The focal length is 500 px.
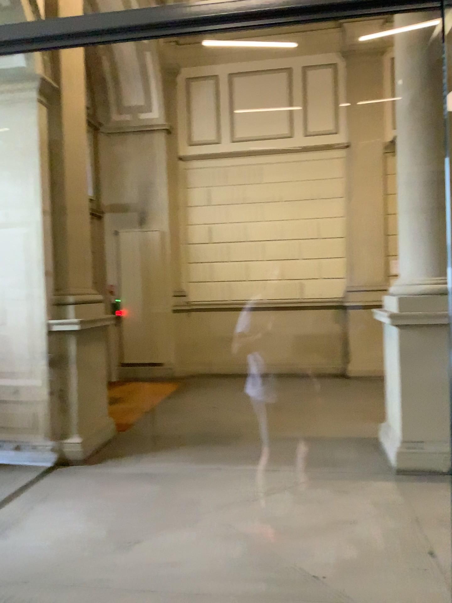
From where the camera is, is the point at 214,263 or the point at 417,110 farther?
the point at 417,110

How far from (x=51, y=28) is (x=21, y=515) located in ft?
10.6

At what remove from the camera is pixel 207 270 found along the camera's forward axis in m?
1.44

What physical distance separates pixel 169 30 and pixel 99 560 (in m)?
2.79

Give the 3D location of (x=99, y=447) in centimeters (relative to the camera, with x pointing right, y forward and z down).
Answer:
(-123, 482, 142)

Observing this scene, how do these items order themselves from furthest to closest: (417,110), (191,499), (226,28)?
1. (417,110)
2. (191,499)
3. (226,28)

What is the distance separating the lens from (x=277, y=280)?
4.68 ft

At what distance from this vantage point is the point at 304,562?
282 cm

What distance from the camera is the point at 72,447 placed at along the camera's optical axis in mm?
4598

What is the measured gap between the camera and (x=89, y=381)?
4.70 m

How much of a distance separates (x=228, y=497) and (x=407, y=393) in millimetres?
2650

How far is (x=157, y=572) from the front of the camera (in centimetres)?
278

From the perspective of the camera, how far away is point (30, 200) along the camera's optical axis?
14.9ft

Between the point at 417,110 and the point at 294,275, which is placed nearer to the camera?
the point at 294,275

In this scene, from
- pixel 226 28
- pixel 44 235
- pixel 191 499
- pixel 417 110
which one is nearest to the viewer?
pixel 226 28

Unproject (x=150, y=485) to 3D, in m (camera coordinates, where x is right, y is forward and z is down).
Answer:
(-0.61, 4.00, 1.48)

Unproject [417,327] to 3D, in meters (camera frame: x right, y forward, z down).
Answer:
(0.52, 1.38, 0.08)

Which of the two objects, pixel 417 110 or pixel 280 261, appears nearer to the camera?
pixel 280 261

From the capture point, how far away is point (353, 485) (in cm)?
376

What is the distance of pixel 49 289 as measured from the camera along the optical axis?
4633mm

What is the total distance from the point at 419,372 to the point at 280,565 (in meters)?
1.92

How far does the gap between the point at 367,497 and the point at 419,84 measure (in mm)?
3304

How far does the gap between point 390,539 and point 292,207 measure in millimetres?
2496
